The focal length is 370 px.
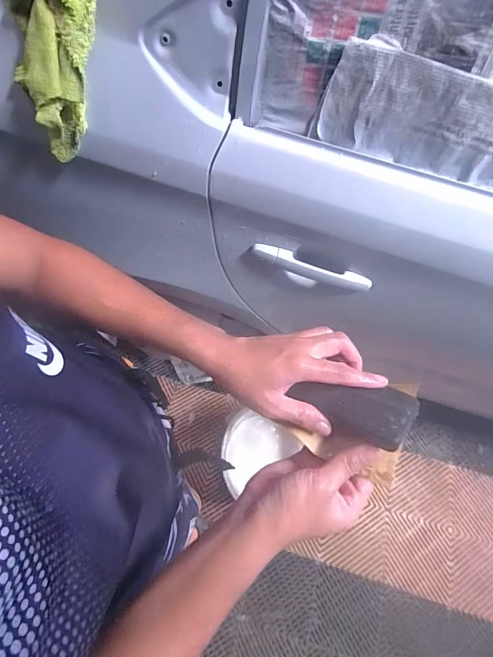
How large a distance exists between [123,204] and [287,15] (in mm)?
387

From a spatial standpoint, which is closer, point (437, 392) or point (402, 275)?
point (402, 275)

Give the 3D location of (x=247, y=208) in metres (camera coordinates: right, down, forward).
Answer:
(0.000, -0.197, 0.577)

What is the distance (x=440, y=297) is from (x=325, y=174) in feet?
0.996

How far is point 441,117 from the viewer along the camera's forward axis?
1.510 ft

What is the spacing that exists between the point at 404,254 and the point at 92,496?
1.718 ft

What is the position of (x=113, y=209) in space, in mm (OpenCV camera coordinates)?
(-249, -225, 647)

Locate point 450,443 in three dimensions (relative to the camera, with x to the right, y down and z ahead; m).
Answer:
(0.681, 0.373, 1.385)

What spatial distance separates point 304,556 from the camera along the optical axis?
1274mm

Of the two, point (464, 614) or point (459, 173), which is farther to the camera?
point (464, 614)

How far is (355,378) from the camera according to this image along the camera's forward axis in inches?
14.92

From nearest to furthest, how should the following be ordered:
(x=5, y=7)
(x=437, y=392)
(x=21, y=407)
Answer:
(x=21, y=407), (x=5, y=7), (x=437, y=392)

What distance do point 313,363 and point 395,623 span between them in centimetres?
120.6

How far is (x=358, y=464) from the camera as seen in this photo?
14.38 inches

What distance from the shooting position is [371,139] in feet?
1.641

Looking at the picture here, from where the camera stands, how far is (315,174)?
530 millimetres

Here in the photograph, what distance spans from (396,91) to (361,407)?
38.7 cm

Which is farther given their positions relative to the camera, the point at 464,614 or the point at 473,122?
the point at 464,614

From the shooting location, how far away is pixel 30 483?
27.3 cm

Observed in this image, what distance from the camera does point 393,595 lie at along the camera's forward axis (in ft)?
4.069

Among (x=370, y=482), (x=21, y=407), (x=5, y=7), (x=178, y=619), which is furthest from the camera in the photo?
(x=5, y=7)

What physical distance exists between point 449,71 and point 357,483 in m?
0.466

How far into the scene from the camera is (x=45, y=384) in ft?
0.945
